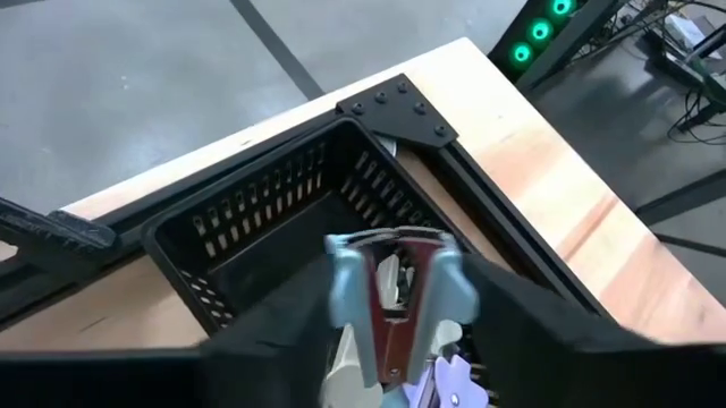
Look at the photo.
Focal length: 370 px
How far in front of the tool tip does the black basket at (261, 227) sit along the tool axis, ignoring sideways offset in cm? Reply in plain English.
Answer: Ignoring sideways offset, the black basket at (261, 227) is ahead of the fingertips along the gripper's pointing direction by 8.9 centimeters.
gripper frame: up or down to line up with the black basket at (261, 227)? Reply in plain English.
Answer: In the gripper frame, pointing straight at the black basket at (261, 227) requires the gripper to move down.
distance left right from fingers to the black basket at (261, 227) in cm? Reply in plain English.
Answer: The horizontal offset in the image from the tool tip to the black basket at (261, 227) is 7.0 centimeters to the left.
